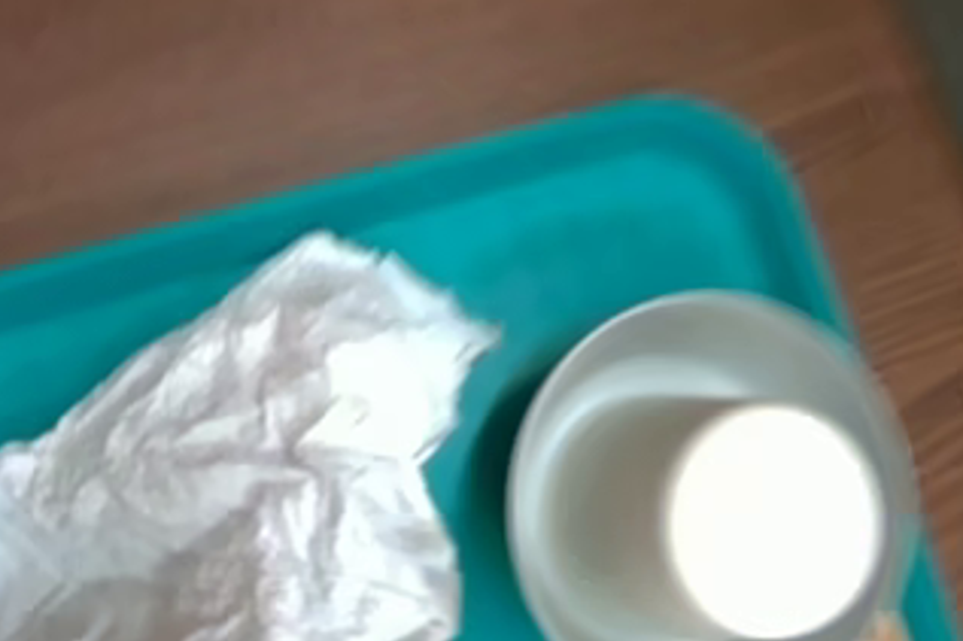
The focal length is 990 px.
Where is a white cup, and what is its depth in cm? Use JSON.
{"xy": [721, 502], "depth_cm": 23.3}
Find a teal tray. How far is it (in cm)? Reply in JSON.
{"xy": [612, 208], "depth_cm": 33.0}
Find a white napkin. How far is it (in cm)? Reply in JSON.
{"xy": [198, 545], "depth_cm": 25.1}
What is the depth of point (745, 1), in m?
0.358
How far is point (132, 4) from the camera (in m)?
0.299
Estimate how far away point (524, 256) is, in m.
0.321
